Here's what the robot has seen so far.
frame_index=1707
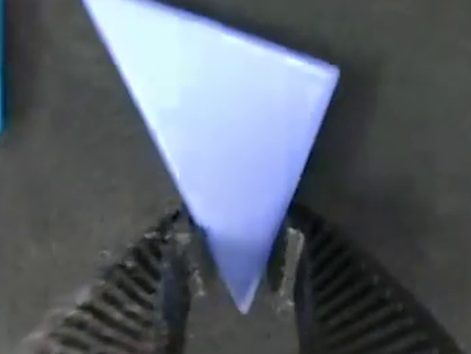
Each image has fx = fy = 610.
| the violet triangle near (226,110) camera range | 11cm |
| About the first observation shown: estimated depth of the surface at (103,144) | 13cm |
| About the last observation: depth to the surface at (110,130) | 13cm |
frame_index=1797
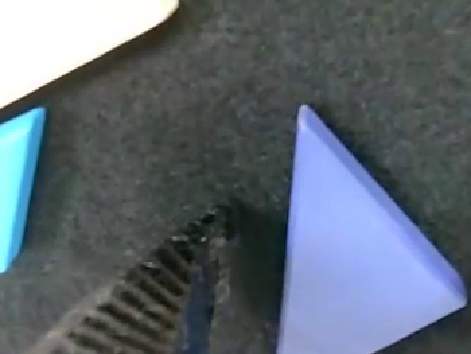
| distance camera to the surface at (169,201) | 12cm |
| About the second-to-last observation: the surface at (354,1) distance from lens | 11cm |
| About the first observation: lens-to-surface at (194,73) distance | 11cm |
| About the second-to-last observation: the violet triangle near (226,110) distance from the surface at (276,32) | 2cm |
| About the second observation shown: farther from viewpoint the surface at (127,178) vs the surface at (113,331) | The surface at (127,178) |
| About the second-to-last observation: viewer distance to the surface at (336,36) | 11cm |
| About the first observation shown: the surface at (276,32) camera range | 11cm |
